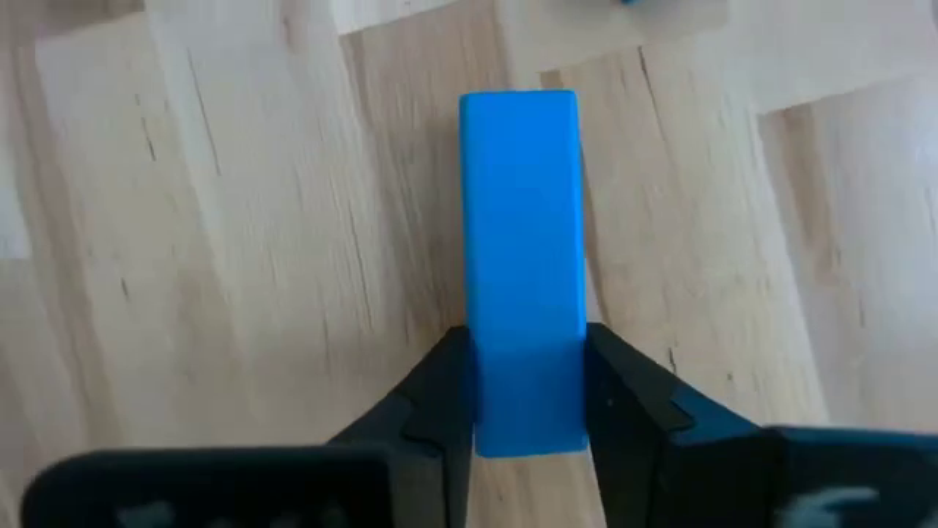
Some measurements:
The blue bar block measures 2 cm across.
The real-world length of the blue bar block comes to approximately 7 cm.
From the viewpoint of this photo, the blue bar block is 10 cm away.
